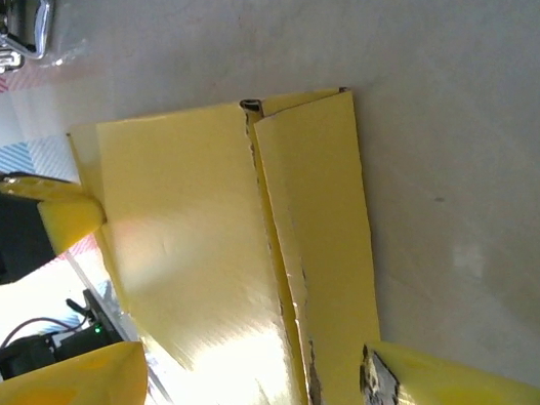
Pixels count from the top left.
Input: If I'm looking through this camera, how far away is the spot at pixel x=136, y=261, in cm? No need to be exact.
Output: The camera is 23 centimeters from the spot at pixel x=136, y=261.
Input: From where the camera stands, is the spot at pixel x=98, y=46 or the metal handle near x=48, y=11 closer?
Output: The closer one is the spot at pixel x=98, y=46.
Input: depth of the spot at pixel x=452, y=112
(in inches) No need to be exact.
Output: The camera is 4 inches from the spot at pixel x=452, y=112.
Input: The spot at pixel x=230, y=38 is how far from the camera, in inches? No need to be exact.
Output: It's about 5 inches away.
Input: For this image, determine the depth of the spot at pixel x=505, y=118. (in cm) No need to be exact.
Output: I'd estimate 8 centimeters.
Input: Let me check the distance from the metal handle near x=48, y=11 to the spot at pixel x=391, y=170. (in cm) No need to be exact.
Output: Roughly 28 centimeters in a straight line.
